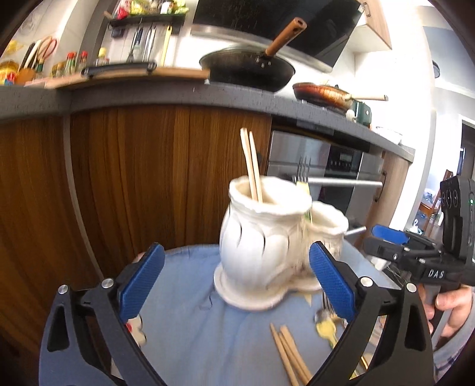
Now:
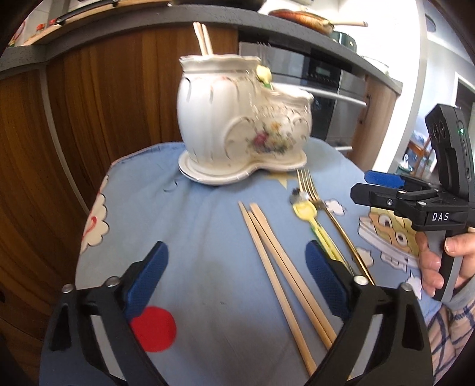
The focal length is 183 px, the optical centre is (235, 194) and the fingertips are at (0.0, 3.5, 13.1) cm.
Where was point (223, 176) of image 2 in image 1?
[259, 301]
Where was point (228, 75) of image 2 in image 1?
[282, 225]
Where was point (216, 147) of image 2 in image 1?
[259, 286]
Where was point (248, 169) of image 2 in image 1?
[281, 293]
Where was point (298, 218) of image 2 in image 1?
[320, 337]
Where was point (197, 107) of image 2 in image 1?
[247, 256]
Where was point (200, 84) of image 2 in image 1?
[253, 234]
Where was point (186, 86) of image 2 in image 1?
[237, 229]
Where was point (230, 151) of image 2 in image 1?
[270, 287]
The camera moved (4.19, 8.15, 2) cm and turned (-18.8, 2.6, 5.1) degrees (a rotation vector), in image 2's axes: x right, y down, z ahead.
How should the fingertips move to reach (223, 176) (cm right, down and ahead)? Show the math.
Match in image 1: (259, 301)
Lens distortion: too large to triangulate
Depth ≈ 21.0 cm
Right of the camera = (x − centre x) × depth ÷ focal length = (223 − 235) × 21.0 ÷ 183 = -1.4 cm
Down from the camera = (y − centre y) × depth ÷ focal length = (176 − 194) × 21.0 ÷ 183 = -2.1 cm
From the fingertips = (right, down, depth) − fingertips = (-1.4, -2.1, 21.0) − (0.0, 3.5, 13.1) = (-1.4, -5.6, 7.9) cm
If I closed now, would that point be between the fingertips? no
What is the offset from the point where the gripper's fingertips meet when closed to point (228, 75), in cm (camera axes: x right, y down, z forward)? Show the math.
Match in image 1: (282, 225)
Lens distortion: too large to triangulate
Depth ≈ 14.0 cm
Right of the camera ≈ -0.6 cm
Down from the camera ≈ -10.8 cm
From the fingertips = (right, down, depth) − fingertips = (-0.6, -10.8, 14.0) − (0.0, 3.5, 13.1) = (-0.6, -14.3, 0.9) cm
If I closed now, would that point be between the fingertips? no
